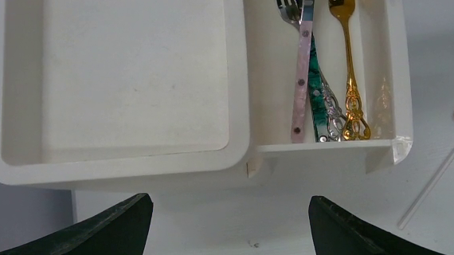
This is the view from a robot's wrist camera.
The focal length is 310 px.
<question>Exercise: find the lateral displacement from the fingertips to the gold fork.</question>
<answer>right: 4.2 in</answer>
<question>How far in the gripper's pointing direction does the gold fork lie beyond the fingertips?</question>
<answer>9.6 in</answer>
